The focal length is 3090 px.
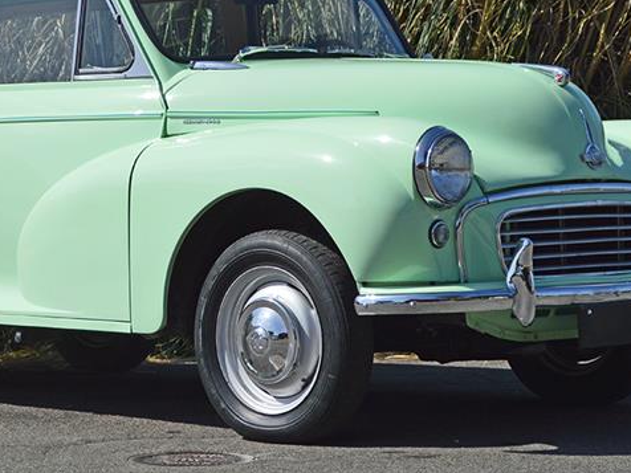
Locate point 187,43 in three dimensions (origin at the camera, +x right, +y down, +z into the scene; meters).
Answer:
(-0.48, -0.73, 11.68)

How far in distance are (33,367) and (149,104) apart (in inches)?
149

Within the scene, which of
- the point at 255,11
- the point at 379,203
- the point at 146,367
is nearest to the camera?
the point at 379,203

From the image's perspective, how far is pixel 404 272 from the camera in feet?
32.1

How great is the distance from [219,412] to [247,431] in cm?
21

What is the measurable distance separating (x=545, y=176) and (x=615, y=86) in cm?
549

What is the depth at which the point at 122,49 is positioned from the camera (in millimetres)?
11599

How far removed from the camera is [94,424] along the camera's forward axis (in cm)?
1140

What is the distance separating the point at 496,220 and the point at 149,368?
16.3ft

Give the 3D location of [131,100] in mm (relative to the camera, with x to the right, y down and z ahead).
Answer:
(-673, -500, 11296)

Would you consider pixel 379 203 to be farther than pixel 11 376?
No

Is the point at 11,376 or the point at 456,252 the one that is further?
the point at 11,376

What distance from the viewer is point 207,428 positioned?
11211mm

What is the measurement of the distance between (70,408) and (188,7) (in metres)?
1.66

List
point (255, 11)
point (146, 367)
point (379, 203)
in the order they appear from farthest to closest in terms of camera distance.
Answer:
point (146, 367) > point (255, 11) > point (379, 203)

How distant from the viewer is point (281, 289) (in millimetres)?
10241

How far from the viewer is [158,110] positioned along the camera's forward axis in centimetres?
1114

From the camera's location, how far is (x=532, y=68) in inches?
446

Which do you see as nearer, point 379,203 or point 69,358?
point 379,203

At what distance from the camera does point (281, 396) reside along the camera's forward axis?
10296mm

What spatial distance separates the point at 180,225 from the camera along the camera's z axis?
10.6 m

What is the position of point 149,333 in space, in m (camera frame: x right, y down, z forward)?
(-0.59, 0.34, 10.94)

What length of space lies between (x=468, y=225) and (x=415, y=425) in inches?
57.5
